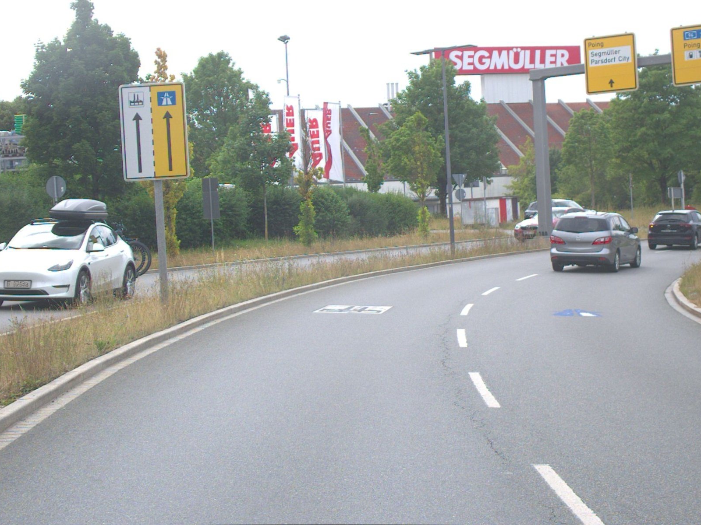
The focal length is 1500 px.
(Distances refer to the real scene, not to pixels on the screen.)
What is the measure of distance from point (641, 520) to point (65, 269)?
67.7 ft

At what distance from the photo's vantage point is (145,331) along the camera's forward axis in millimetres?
19642

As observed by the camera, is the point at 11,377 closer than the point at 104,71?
Yes

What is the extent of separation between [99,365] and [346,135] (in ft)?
210

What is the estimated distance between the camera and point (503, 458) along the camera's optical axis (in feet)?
32.9

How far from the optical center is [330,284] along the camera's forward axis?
3235 cm

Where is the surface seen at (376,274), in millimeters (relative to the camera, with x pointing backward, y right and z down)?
(-36849, 636, 309)

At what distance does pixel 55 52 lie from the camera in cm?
5558

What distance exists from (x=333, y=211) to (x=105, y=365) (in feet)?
182

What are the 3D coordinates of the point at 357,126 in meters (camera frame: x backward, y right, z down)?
(-78.54, 0.37, -7.07)

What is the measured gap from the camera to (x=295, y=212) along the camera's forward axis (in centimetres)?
6951

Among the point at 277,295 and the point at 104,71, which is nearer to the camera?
the point at 277,295

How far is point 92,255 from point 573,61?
101ft

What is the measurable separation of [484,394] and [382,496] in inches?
208

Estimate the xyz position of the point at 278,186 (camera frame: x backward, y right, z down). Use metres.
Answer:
(-67.26, -3.24, -3.41)

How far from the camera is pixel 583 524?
7.85m

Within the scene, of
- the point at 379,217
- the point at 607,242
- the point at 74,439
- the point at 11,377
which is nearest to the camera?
the point at 74,439

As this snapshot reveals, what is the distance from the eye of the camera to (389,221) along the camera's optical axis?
73527 millimetres

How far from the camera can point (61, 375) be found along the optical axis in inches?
543

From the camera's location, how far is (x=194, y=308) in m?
23.1

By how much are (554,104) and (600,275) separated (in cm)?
2015

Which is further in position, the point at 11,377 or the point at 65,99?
the point at 65,99

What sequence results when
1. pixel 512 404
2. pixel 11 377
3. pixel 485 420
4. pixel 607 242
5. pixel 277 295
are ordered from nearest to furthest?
pixel 485 420 < pixel 512 404 < pixel 11 377 < pixel 277 295 < pixel 607 242
